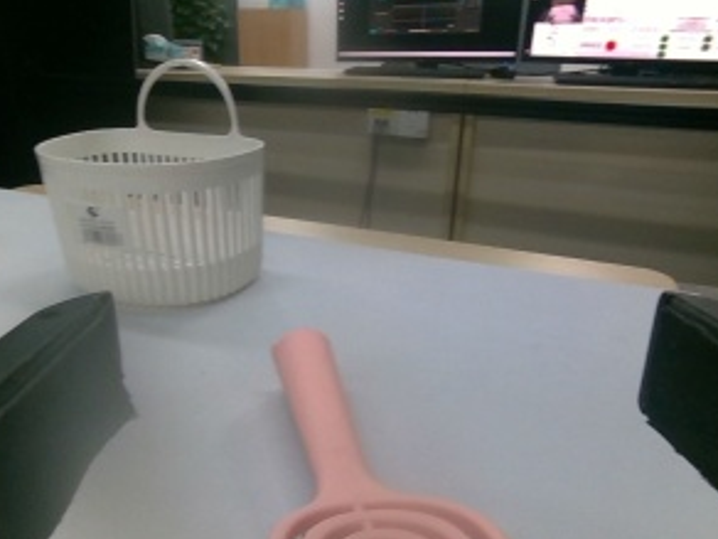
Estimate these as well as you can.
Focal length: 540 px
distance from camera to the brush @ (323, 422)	217 mm.
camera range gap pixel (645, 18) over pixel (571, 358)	1196 mm.
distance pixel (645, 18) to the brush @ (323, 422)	1693 mm.
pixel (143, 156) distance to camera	427 mm.
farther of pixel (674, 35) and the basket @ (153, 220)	Pixel (674, 35).
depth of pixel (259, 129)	1654 mm.
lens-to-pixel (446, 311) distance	358 mm.
